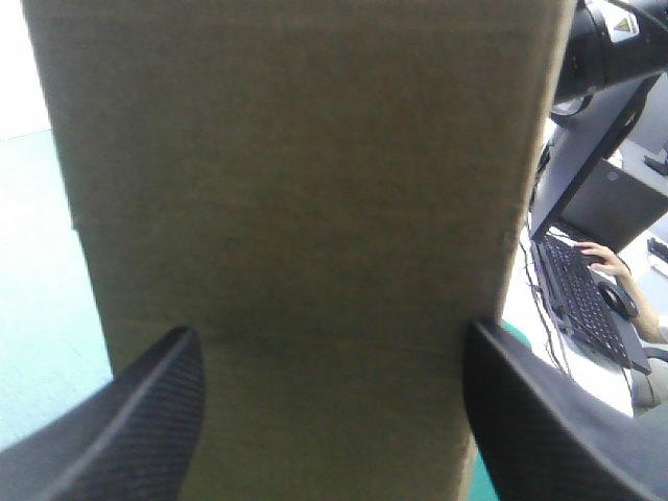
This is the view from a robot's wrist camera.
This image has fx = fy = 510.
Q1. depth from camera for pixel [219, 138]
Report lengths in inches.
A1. about 4.2 in

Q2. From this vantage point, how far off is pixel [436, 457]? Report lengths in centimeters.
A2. about 13.6 cm

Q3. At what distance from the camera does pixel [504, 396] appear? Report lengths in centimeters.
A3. about 9.6 cm

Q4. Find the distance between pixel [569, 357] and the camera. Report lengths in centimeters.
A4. about 88.2 cm

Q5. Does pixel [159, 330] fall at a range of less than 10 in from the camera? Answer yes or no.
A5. yes

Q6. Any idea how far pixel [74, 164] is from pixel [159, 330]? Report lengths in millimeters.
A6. about 45 mm

